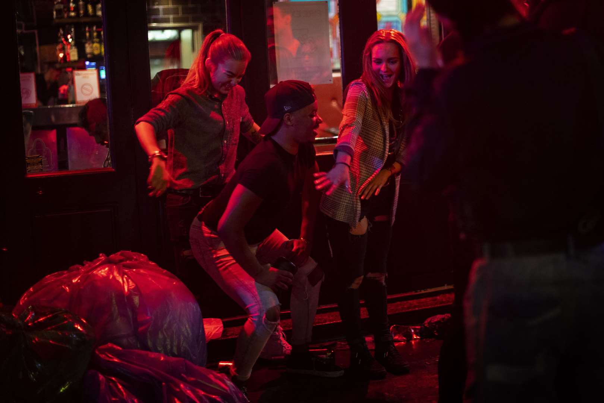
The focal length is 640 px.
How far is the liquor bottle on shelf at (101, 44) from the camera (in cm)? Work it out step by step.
Opposite edges: (100, 28), (102, 56)
Actual size ≈ 20.9 cm
Size in the image = sqrt((102 - 100)^2 + (56 - 28)^2) = 28 px
Depth = focal length * actual size / size in the image = 640 * 20.9 / 28 = 477.7 cm
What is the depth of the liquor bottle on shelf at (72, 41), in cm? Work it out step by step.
Opposite edges: (70, 26), (75, 61)
Actual size ≈ 28.8 cm
Size in the image = sqrt((75 - 70)^2 + (61 - 26)^2) = 35 px
Depth = focal length * actual size / size in the image = 640 * 28.8 / 35 = 526.6 cm
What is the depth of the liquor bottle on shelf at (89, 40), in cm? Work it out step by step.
Opposite edges: (87, 25), (89, 58)
Actual size ≈ 25.7 cm
Size in the image = sqrt((89 - 87)^2 + (58 - 25)^2) = 33 px
Depth = focal length * actual size / size in the image = 640 * 25.7 / 33 = 498.4 cm
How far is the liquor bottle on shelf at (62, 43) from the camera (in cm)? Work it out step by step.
Opposite edges: (60, 27), (62, 63)
Actual size ≈ 29.2 cm
Size in the image = sqrt((62 - 60)^2 + (63 - 27)^2) = 36 px
Depth = focal length * actual size / size in the image = 640 * 29.2 / 36 = 519.1 cm
